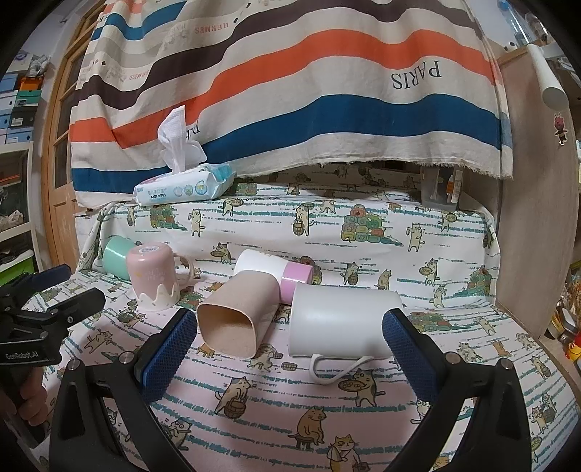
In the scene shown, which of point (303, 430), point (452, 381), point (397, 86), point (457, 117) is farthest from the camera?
point (397, 86)

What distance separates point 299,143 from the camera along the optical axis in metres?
0.374

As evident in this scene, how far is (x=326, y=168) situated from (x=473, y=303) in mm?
441

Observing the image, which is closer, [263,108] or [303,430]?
[303,430]

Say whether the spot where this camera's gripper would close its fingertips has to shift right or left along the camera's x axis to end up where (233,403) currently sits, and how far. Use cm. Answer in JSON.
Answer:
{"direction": "left", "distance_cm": 5.3}

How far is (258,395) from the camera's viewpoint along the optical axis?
0.174 m

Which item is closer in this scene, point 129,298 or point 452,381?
point 452,381

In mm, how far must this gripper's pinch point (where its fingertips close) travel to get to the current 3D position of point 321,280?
281

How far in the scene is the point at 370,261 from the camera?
0.371 metres

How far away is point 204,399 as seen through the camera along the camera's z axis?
0.161 meters

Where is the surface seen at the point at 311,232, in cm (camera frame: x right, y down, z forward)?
(3.3, -2.0, 36.2)

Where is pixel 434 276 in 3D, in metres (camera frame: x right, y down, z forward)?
(0.271, 0.059, 0.356)

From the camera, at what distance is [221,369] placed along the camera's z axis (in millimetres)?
204

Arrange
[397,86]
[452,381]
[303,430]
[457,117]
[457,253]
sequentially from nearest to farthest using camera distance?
[452,381], [303,430], [457,117], [397,86], [457,253]

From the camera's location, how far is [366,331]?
18.9 cm

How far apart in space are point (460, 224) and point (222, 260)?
46.3 centimetres

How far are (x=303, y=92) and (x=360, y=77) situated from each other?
0.104 metres

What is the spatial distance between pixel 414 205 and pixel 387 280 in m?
0.146

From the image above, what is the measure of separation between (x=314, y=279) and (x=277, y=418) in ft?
0.911

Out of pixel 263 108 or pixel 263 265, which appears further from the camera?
pixel 263 108

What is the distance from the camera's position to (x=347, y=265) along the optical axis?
379 millimetres

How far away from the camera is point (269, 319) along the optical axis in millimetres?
257

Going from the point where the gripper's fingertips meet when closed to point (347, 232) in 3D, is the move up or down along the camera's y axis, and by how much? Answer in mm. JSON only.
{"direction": "up", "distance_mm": 57}

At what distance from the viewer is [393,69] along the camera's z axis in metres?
0.287

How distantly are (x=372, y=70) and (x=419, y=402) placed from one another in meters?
0.466

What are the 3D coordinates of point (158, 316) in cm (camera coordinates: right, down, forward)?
(-20.0, 10.7, 28.4)

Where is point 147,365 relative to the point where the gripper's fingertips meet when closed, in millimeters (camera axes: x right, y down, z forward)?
(-53, 7, -69)
